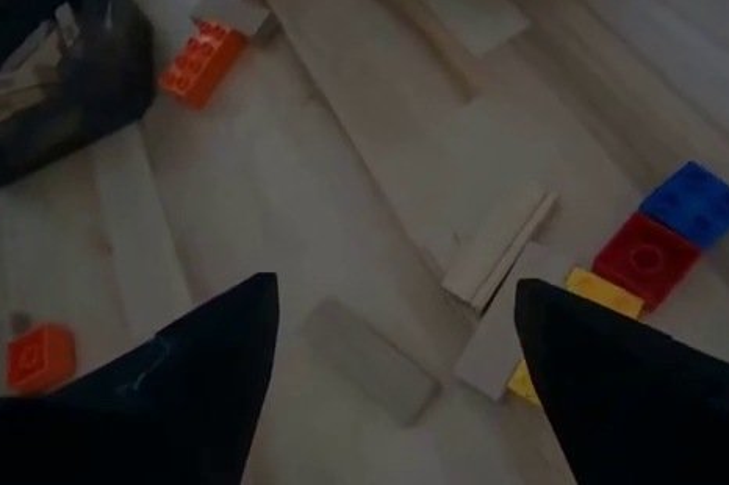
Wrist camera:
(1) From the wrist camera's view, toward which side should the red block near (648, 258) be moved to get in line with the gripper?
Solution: Left.
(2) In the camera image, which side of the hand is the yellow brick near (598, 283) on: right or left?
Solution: Right.
